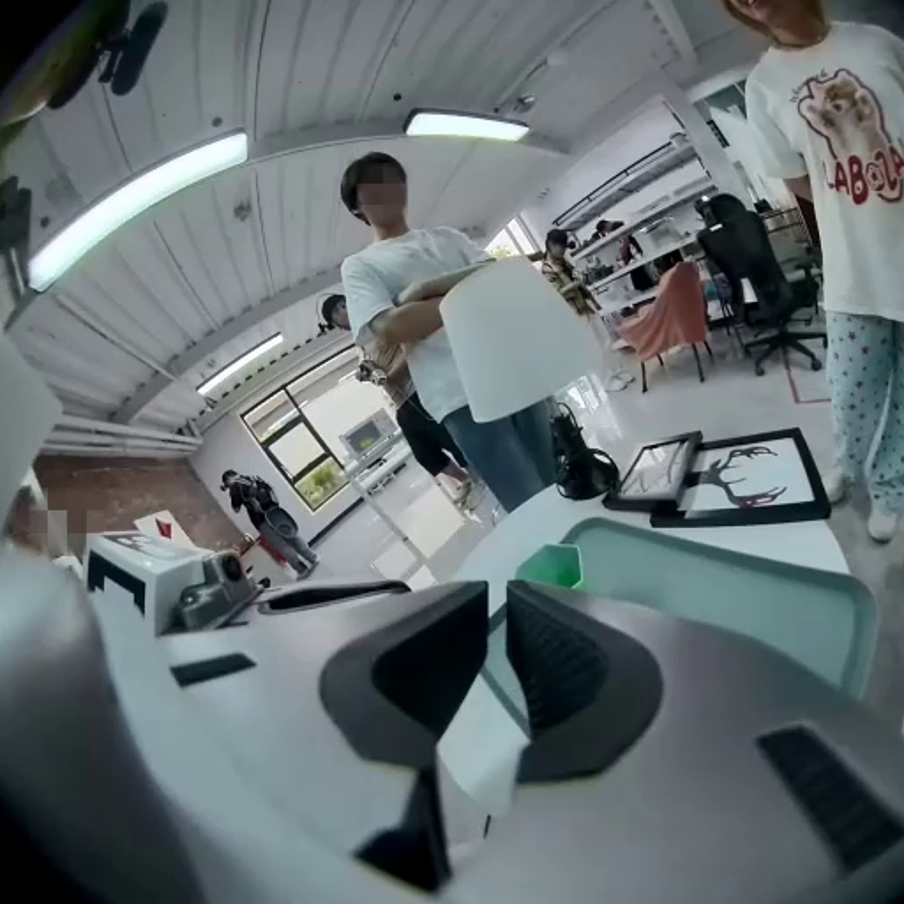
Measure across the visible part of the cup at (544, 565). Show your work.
True size ≈ 5.7 cm
Opposite edges: (519, 565), (581, 565)
Size in the image = 581 − 519 = 62 px
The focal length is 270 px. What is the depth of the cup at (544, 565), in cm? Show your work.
Depth = focal length × true size ÷ size in the image = 270 × 5.7 ÷ 62 = 24.8 cm
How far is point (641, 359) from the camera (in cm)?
193.4
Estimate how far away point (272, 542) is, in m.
2.689
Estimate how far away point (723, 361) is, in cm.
173.1
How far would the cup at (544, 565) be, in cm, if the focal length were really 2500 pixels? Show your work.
Depth = focal length × true size ÷ size in the image = 2500 × 5.7 ÷ 62 = 229.8 cm
